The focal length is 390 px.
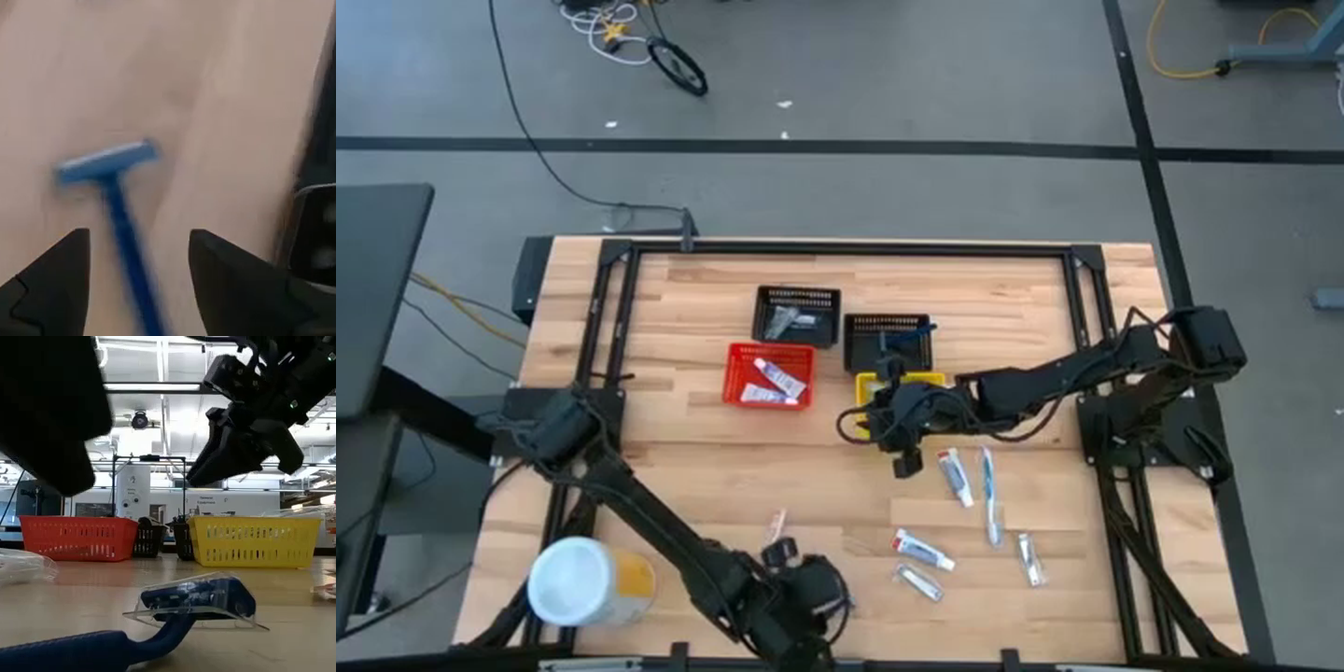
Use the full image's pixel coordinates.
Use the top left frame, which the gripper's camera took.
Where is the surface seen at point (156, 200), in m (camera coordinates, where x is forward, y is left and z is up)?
(0.165, 0.005, -0.014)

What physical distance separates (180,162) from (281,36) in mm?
88

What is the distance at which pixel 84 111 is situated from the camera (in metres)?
0.161

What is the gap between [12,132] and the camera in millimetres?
149

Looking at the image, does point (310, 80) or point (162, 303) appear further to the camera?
point (310, 80)

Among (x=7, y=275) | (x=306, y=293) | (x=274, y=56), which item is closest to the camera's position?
(x=306, y=293)

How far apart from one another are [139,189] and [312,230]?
7.0cm

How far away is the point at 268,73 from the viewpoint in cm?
19.9

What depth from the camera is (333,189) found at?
0.533ft

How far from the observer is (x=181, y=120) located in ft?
0.580

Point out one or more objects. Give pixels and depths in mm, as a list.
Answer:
- dark blue razor [120,222]: 157 mm

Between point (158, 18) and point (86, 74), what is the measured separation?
0.046 meters

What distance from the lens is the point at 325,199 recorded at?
0.536 feet

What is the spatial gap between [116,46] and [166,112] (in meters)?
0.037

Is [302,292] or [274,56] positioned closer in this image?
[302,292]

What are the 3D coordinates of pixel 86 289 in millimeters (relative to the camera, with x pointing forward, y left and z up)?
(95, 21, -31)

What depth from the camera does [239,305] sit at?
0.250 feet

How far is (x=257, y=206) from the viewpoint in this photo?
18.2cm
